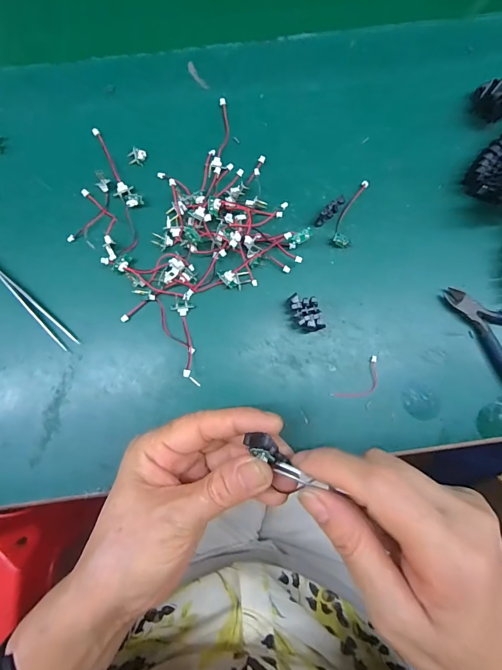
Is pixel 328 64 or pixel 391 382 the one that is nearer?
pixel 391 382

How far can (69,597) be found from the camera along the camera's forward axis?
202mm

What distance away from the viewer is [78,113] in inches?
11.44

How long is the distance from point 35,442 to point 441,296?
317mm

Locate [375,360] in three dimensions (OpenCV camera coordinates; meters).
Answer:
(0.090, 0.017, 0.276)

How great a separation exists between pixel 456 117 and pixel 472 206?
0.263ft

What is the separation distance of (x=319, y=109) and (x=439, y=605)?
0.336 meters

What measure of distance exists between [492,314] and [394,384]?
0.089 metres

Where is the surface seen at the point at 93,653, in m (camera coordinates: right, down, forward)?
(-0.088, 0.177, 0.217)

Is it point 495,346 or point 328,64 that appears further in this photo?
point 328,64

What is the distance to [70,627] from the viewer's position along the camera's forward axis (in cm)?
20.3

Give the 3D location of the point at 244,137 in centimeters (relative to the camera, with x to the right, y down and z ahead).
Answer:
(-0.5, -16.3, 29.6)

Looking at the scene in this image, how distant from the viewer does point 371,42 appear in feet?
1.029

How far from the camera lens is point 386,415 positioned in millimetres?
276

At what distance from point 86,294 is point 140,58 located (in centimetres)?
21.4

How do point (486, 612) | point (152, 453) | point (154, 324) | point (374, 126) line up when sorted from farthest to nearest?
point (374, 126) → point (154, 324) → point (152, 453) → point (486, 612)

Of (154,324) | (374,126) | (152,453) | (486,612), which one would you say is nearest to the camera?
(486,612)

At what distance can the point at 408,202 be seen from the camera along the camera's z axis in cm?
29.6

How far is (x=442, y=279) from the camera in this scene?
0.962 ft

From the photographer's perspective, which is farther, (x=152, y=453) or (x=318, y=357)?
(x=318, y=357)

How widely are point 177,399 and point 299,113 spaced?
254 mm

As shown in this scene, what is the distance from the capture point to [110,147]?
11.41 inches

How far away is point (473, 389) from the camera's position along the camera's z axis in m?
0.282
